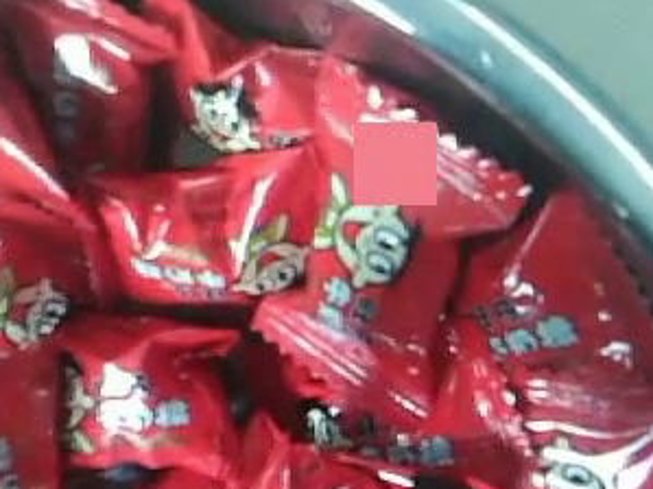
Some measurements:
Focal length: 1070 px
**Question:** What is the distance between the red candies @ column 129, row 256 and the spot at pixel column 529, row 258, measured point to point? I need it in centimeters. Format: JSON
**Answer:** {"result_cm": 5.7}

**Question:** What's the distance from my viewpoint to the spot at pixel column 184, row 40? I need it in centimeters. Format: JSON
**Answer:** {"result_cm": 14.2}

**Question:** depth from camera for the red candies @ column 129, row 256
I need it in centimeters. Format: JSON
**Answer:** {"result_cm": 15.4}

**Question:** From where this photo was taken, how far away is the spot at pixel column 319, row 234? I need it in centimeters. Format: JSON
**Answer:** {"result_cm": 14.0}

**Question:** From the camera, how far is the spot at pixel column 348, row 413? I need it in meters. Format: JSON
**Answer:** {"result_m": 0.155}

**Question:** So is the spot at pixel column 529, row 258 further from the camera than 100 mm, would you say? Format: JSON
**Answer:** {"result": true}

